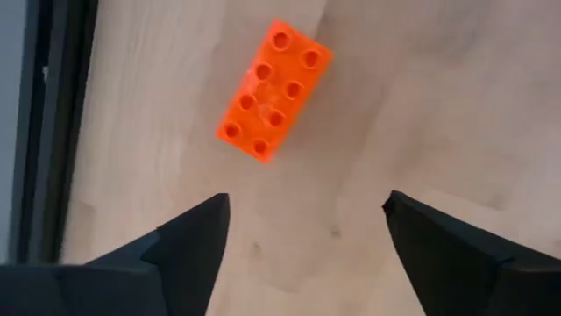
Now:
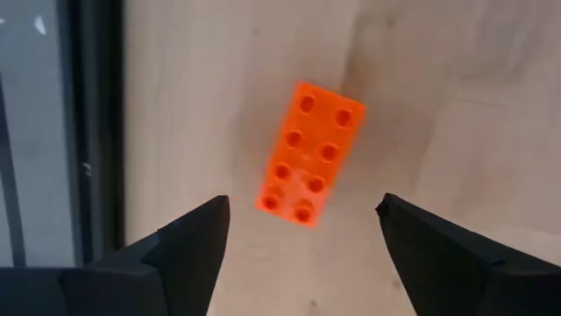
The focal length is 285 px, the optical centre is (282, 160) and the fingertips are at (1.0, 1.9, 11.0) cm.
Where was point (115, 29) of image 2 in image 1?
out of view
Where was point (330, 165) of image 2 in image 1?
[292, 102]
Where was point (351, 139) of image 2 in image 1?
[315, 81]
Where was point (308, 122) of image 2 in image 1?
[278, 58]
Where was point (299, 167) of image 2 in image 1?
[264, 99]
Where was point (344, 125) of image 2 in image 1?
[311, 66]
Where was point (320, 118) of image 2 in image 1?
[290, 55]
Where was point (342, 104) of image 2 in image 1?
[313, 46]
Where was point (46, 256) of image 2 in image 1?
out of view
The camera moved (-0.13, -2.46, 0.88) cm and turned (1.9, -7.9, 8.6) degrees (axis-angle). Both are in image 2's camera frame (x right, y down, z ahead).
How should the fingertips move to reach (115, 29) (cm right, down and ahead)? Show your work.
In image 1: out of view, so can't triangulate
Depth ≈ 12.7 cm
Right of the camera ≈ -7.6 cm
Down from the camera ≈ -5.9 cm
Offset = (right, down, depth) − fingertips = (-7.6, -5.9, 12.7) − (1.0, 1.9, 11.0) = (-8.6, -7.8, 1.7) cm
Between the fingers? no
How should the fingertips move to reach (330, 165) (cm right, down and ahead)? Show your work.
In image 1: (292, 102)
Lens distortion: small
Without the rotation = (292, 102) rotated by (-1.9, 7.9, -8.6) degrees = (323, 107)
Shift in y = 107 − 165 = -58 px
Pixels from centre = 107 − 160 = -53 px
Depth = (focal length × move down − pixels from centre × move ahead) ÷ shift = (285 × (-2.46) − (-53) × 0.88) ÷ (-58) = (-701.1 − (-46.64)) ÷ (-58) = -654.46 ÷ (-58) = 11.3 cm
Right of the camera = (x − centre x) × depth ÷ focal length = (330 − 282) × 11.3 ÷ 285 = 1.9 cm
Down from the camera = (y − centre y) × depth ÷ focal length = (165 − 160) × 11.3 ÷ 285 = 0.2 cm
Offset = (right, down, depth) − fingertips = (1.9, 0.2, 11.3) − (1.0, 1.9, 11.0) = (0.9, -1.7, 0.3) cm
Between the fingers? maybe
